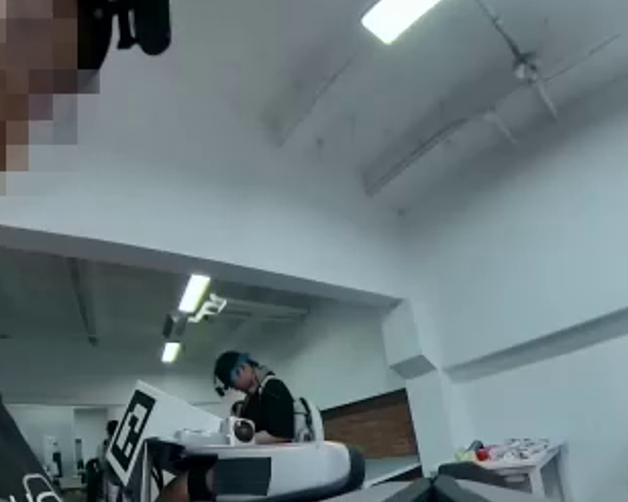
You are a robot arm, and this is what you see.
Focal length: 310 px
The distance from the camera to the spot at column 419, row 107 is 2.28 meters.
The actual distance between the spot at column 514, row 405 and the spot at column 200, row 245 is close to 2.27 meters.
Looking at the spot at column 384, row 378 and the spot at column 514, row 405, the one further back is the spot at column 384, row 378.
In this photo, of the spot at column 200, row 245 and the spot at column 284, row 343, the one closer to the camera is the spot at column 200, row 245.
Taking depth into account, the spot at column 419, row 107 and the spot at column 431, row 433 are 2.61 meters apart.
